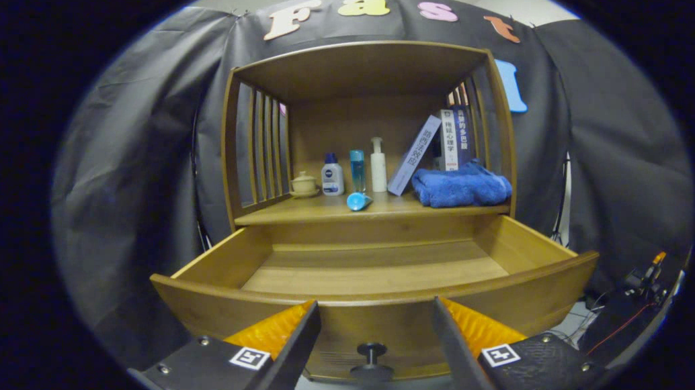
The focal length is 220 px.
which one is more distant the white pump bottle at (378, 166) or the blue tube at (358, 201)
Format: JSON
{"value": "white pump bottle"}
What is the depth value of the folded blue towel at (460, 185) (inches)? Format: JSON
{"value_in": 13.4}
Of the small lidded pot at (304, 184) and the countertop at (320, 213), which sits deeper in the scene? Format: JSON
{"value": "small lidded pot"}
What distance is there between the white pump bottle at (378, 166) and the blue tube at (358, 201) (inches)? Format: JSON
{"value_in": 11.6}
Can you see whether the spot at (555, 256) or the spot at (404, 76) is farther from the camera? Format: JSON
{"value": "spot at (404, 76)"}
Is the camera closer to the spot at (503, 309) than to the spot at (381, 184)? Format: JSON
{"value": true}
